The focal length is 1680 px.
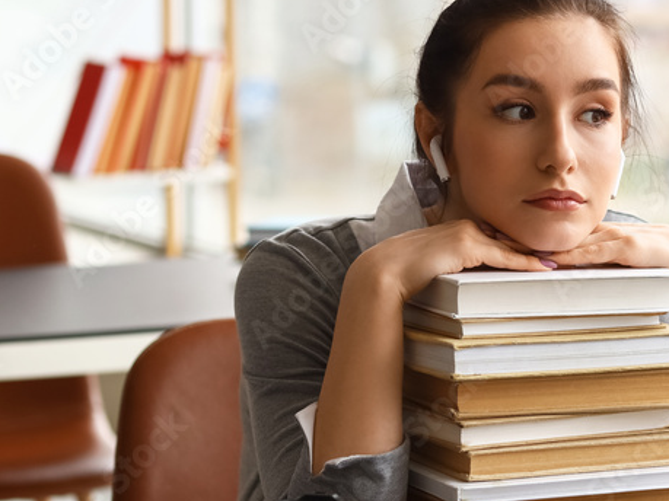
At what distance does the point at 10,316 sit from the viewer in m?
2.87

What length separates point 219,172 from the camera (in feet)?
14.6

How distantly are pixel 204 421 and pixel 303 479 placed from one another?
0.56 metres

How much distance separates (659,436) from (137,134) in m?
3.15

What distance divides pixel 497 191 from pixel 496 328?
19 centimetres

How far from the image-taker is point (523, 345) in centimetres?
123

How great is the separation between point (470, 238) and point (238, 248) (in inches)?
81.1

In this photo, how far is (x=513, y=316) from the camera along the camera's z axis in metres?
1.23

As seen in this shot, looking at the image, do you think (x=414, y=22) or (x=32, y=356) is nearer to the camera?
(x=32, y=356)

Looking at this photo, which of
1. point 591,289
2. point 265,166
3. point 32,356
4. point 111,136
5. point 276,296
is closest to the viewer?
point 591,289

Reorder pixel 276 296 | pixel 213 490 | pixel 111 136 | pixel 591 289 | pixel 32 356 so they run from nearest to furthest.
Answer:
pixel 591 289 → pixel 276 296 → pixel 213 490 → pixel 32 356 → pixel 111 136

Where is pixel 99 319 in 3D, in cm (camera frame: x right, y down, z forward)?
(-39, 12, 284)

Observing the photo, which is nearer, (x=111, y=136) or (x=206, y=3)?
(x=111, y=136)

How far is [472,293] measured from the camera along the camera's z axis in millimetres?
1221

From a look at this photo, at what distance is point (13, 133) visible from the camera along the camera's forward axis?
242 inches

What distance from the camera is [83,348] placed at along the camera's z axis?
274 cm

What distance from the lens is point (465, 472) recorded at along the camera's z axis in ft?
4.01

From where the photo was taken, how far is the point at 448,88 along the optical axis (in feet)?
4.81

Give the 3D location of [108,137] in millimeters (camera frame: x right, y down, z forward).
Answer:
(-561, -282, 4256)

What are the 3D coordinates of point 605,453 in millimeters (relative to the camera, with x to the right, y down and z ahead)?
(204, 154, 1257)

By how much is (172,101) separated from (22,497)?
1562 millimetres

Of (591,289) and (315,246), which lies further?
(315,246)

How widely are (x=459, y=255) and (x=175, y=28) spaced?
4198 millimetres
